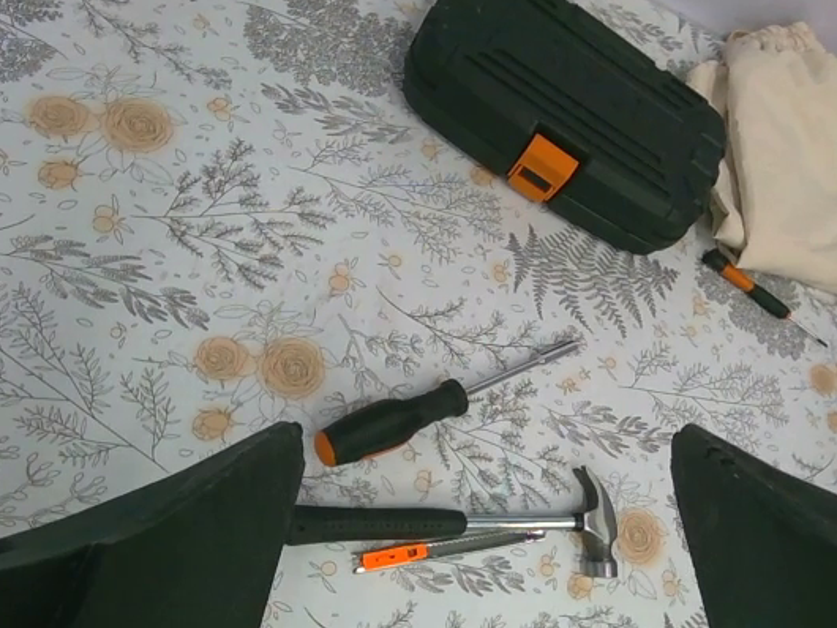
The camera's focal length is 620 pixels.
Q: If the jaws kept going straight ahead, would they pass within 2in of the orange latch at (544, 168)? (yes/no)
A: No.
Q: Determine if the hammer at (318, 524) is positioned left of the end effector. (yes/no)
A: Yes.
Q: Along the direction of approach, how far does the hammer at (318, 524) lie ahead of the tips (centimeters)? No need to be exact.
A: 7cm.
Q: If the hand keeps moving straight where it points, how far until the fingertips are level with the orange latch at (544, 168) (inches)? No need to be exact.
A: 12in.
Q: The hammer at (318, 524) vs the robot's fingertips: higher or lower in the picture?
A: Lower.
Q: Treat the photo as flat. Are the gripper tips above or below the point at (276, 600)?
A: Above.
